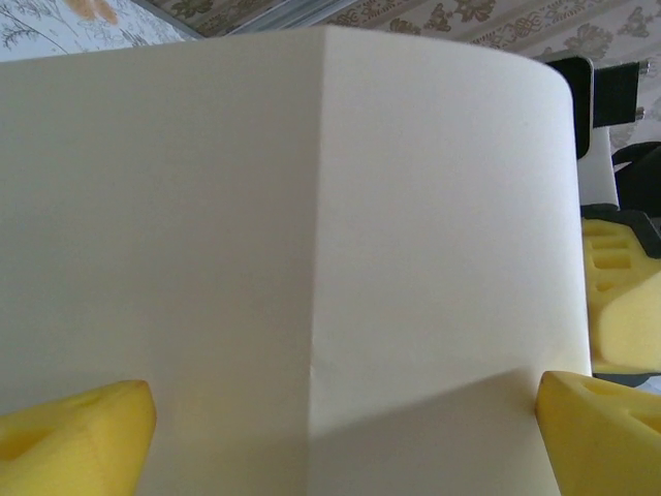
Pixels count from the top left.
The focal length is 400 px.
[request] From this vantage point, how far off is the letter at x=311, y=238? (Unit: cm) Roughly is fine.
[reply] About 9 cm
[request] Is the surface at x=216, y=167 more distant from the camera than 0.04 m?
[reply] Yes
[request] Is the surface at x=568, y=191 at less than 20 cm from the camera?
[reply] Yes
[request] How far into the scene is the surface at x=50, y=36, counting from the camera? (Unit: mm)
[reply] About 334 mm
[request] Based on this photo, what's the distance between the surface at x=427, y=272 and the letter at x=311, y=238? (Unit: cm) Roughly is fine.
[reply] About 3 cm
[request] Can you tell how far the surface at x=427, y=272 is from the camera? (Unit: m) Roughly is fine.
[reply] About 0.10 m
